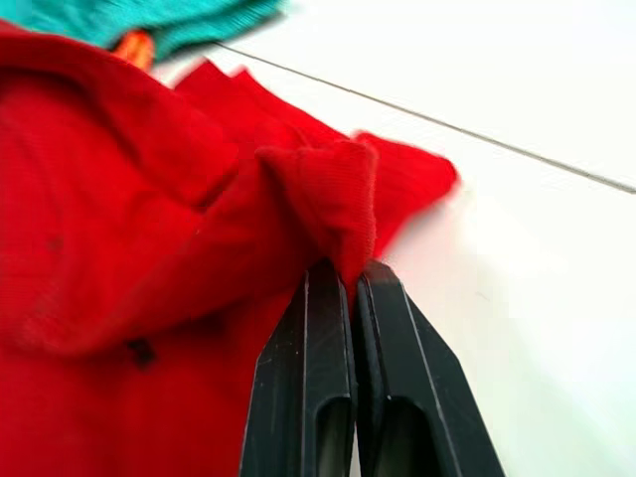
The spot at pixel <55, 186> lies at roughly 6 inches from the camera.
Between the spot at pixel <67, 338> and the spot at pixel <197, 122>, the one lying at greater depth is the spot at pixel <197, 122>.
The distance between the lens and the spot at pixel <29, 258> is 5 inches.
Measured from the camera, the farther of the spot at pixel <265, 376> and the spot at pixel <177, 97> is the spot at pixel <177, 97>.
